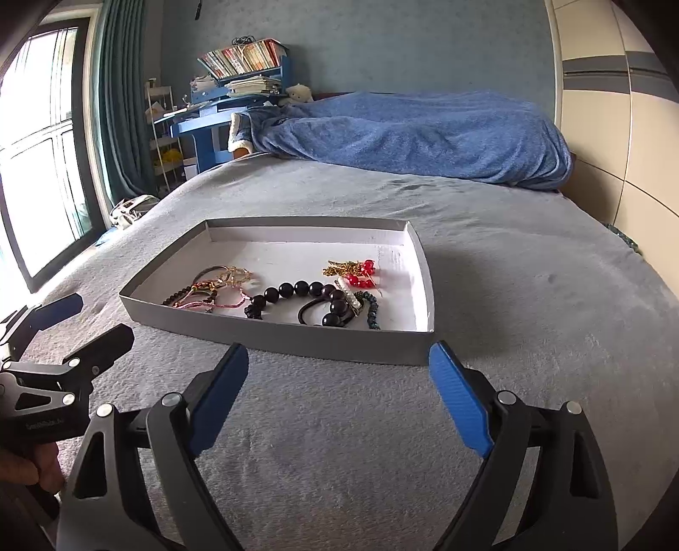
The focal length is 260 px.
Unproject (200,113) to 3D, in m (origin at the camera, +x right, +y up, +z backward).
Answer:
(-0.834, 1.009, -1.207)

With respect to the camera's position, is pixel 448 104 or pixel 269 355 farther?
pixel 448 104

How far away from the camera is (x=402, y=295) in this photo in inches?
9.66

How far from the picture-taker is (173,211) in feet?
1.600

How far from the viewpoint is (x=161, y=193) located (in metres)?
1.670

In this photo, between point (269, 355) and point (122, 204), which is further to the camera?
point (122, 204)

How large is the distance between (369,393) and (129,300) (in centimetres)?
22.8

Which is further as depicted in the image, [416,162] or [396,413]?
[416,162]

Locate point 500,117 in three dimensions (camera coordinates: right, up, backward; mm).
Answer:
(616, 606, -699)

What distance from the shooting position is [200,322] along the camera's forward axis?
185 mm

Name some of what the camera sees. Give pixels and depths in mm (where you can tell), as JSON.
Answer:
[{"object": "black bead bracelet", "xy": [297, 290]}, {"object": "pink cord bracelet", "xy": [212, 301]}, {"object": "shallow grey cardboard tray", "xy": [297, 335], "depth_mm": 174}, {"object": "window", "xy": [38, 148]}]

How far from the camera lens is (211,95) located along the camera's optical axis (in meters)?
1.347

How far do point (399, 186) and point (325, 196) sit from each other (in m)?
0.200

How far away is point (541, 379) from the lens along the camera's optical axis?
150 millimetres

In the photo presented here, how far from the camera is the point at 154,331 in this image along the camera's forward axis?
0.207 metres

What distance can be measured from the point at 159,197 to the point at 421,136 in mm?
1886

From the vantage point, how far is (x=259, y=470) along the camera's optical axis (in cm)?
11.5

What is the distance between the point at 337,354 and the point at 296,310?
0.226ft
